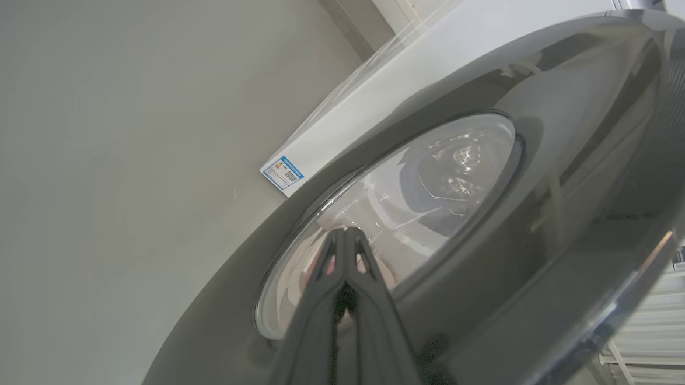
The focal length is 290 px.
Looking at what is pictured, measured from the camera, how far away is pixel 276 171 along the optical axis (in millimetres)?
673

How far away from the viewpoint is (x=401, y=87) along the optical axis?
18.81 inches

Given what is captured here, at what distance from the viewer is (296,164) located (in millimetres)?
635

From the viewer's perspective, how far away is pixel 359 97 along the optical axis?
50.9 centimetres

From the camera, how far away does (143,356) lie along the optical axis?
1.663ft
